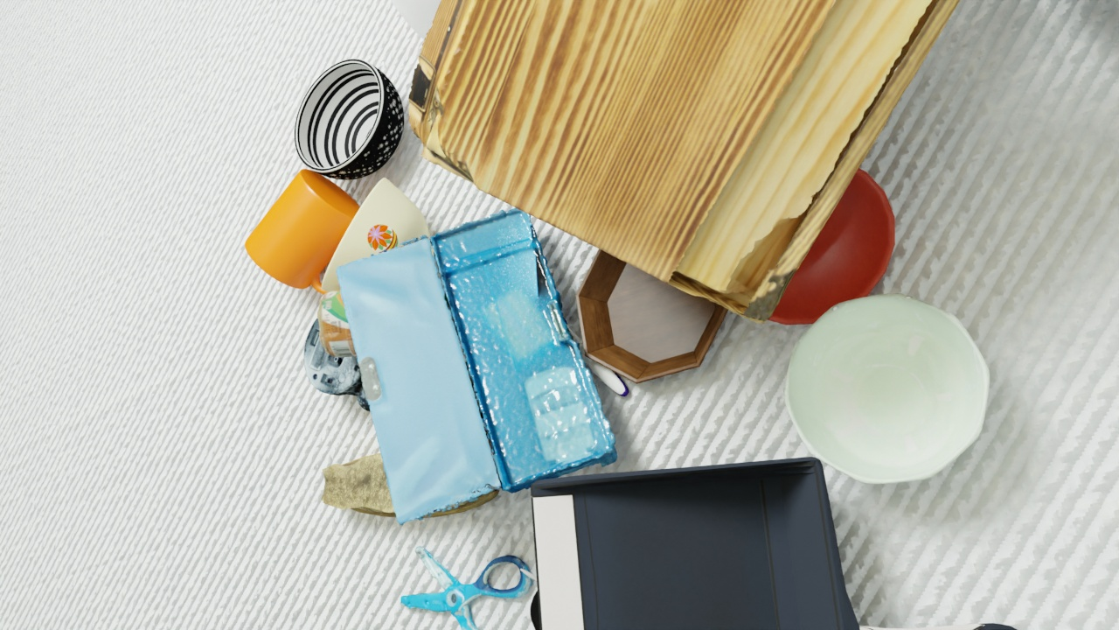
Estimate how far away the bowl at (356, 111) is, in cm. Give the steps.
Edge pixels: (350, 59), (350, 179)
Physical span parallel to the image plane ≈ 12.3 cm
Apparent span = 179 - 59 = 120 px
Focal length ≈ 800 px
Depth = focal length × physical span / apparent span = 800 × 12.3 / 120 = 82.0 cm
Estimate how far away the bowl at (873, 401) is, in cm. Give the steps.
Edge pixels: (784, 390), (989, 390)
Physical span parallel to the image plane ≈ 13.0 cm
Apparent span = 989 - 784 = 205 px
Depth = focal length × physical span / apparent span = 800 × 13.0 / 205 = 50.7 cm
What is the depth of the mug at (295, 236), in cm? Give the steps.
Edge pixels: (336, 185), (270, 276)
Physical span parallel to the image plane ≈ 11.4 cm
Apparent span = √((336 - 270)² + (276 - 185)²) = 112 px
Depth = focal length × physical span / apparent span = 800 × 11.4 / 112 = 81.4 cm
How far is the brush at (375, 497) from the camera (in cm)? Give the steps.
Edge pixels: (323, 470), (489, 501)
Physical span parallel to the image plane ≈ 14.9 cm
Apparent span = √((489 - 323)² + (501 - 470)²) = 169 px
Depth = focal length × physical span / apparent span = 800 × 14.9 / 169 = 70.5 cm
